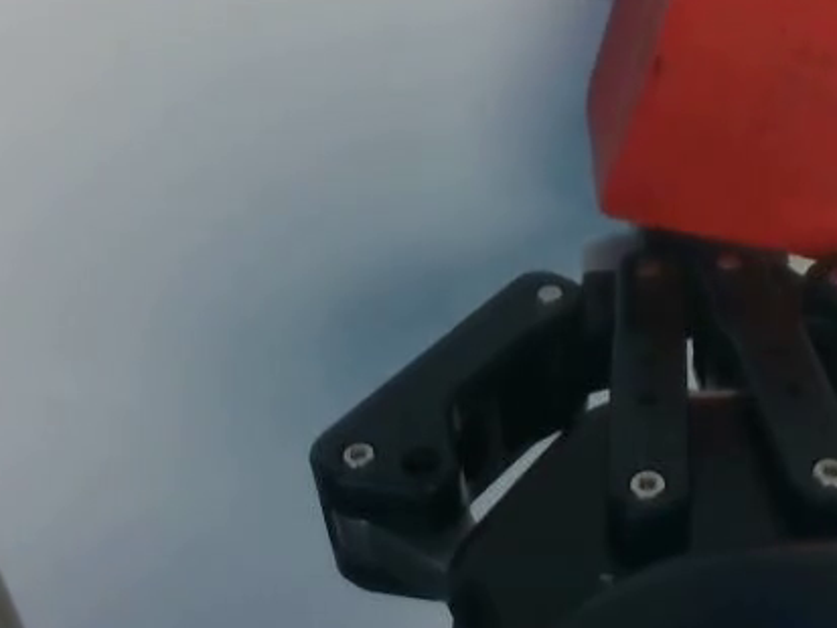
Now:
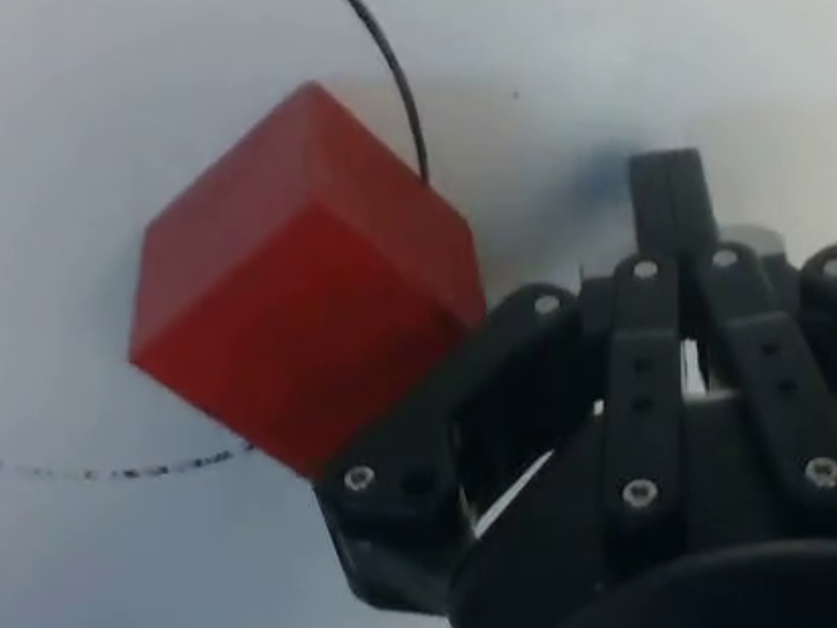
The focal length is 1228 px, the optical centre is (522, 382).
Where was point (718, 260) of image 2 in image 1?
moved
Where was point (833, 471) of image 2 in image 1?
moved
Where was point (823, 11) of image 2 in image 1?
out of view
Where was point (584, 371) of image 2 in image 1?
moved
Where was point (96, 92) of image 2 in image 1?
out of view
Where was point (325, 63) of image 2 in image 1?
out of view
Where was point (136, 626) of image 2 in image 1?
[505, 236]
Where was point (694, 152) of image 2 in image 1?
out of view
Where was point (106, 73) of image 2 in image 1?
out of view
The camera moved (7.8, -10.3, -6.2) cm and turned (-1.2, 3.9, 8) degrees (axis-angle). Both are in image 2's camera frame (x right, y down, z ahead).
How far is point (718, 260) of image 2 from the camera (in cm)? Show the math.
Match in image 1: it moved, so can't triangulate
Depth ≈ 19.6 cm
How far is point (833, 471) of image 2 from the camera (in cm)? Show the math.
Match in image 1: it moved, so can't triangulate
Depth ≈ 14.1 cm
